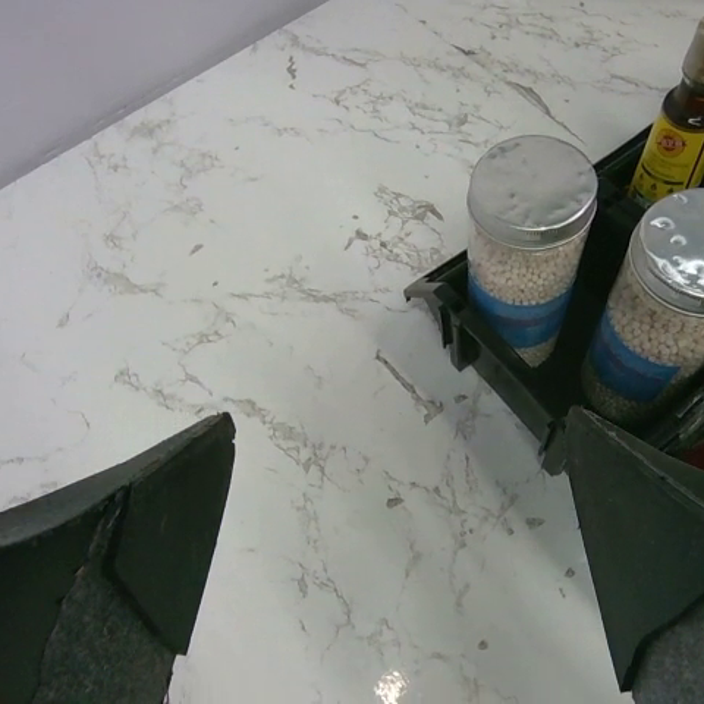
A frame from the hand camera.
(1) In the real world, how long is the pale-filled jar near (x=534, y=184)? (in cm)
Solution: About 10.4 cm.
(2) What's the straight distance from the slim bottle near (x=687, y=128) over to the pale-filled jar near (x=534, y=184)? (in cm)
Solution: About 13.5 cm.
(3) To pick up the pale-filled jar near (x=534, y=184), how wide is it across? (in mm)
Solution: About 55 mm.
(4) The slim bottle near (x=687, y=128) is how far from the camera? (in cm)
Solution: About 32.7 cm.
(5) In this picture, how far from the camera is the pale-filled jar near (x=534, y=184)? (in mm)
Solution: About 257 mm.
